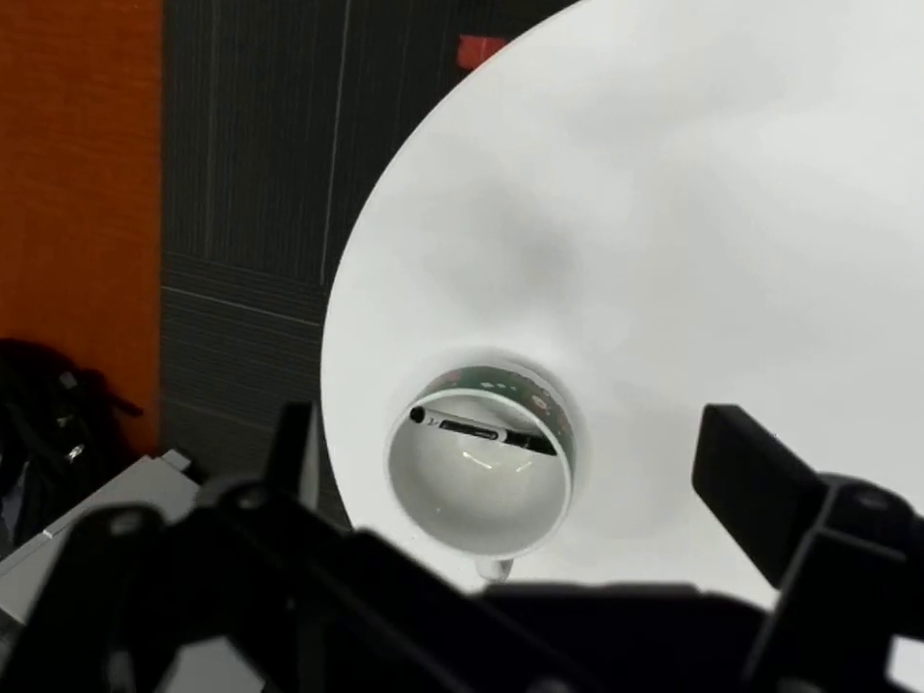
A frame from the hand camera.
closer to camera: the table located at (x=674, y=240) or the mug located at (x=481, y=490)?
the table

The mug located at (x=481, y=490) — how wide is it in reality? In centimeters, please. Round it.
11 centimeters

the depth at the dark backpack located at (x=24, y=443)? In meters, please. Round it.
1.49 meters

